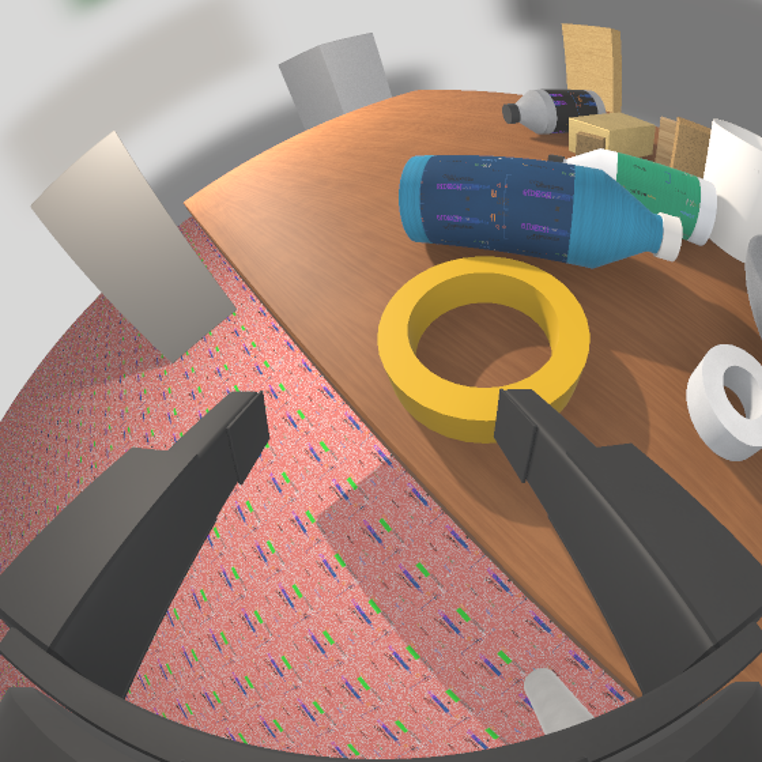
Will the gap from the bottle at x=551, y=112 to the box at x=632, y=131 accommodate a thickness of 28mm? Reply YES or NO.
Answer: NO
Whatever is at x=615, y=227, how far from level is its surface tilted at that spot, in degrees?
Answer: 70
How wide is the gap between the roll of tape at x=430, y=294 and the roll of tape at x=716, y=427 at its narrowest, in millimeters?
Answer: 67
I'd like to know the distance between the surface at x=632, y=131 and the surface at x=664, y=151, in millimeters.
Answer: 51
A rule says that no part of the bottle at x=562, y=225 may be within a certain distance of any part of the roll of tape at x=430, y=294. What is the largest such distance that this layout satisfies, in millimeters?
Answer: 17
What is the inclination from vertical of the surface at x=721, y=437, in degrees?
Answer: 1
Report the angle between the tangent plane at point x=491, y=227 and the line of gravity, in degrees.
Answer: 0
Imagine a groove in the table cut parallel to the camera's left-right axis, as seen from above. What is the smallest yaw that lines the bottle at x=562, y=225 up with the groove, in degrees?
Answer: 26
